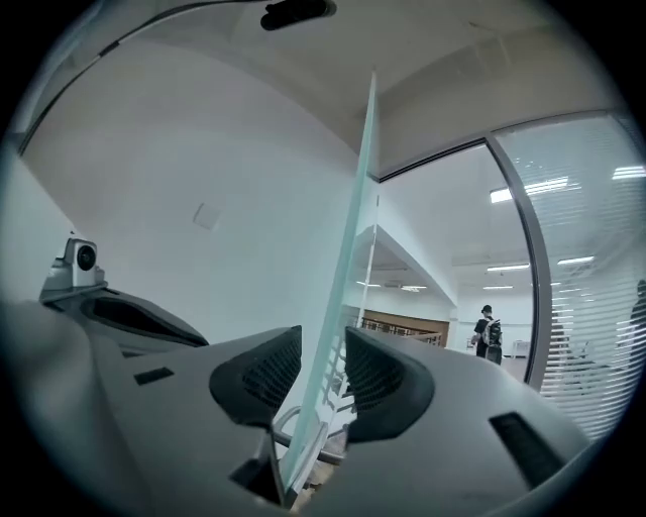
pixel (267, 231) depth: 63.2 centimeters
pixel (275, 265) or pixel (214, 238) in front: pixel (214, 238)
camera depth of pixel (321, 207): 80.5 centimeters
